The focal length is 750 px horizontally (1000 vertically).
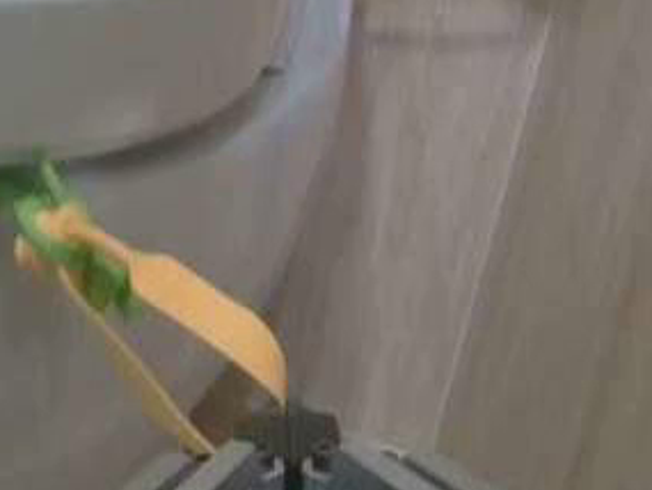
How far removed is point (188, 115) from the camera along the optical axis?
1.044ft

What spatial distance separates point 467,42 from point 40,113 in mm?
700

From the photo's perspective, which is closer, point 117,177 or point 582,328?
point 117,177

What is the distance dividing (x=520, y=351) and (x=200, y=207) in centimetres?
49.3

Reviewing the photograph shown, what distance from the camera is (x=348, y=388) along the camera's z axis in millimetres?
960

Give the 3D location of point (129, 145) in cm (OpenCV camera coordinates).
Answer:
(-7.8, -3.0, 28.8)

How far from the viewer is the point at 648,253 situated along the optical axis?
0.560 meters

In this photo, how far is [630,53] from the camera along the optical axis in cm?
65.4

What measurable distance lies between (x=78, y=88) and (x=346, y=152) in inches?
26.11

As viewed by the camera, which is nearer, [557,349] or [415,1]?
[557,349]

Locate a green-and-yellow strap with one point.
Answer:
(145, 301)

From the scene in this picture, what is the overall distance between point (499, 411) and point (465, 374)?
0.131 m

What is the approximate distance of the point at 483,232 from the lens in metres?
0.914

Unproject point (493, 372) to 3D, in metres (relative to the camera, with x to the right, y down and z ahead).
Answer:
(0.179, 0.102, 0.825)

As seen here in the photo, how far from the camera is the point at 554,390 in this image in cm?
66.8

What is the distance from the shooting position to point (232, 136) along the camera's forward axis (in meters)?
0.365

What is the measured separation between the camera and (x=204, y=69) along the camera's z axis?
0.318m

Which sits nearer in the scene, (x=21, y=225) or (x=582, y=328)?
(x=21, y=225)
